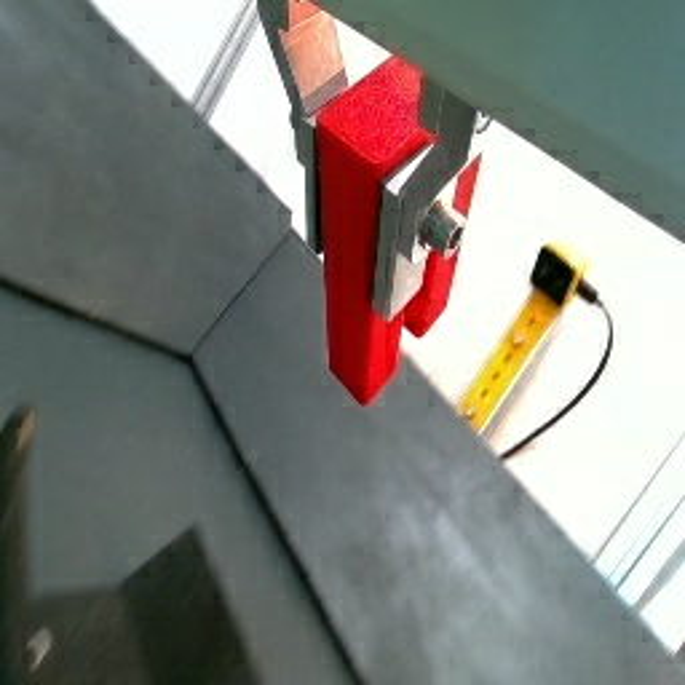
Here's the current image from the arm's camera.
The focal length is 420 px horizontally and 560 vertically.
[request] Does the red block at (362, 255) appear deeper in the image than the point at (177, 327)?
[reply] no
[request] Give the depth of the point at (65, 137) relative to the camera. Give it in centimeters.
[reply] It's 34.0 cm away.
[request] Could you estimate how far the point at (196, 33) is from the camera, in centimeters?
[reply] The depth is 88.2 cm.
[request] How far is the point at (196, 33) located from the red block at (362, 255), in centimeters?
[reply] Estimated: 94.2 cm.
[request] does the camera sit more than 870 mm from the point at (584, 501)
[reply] no
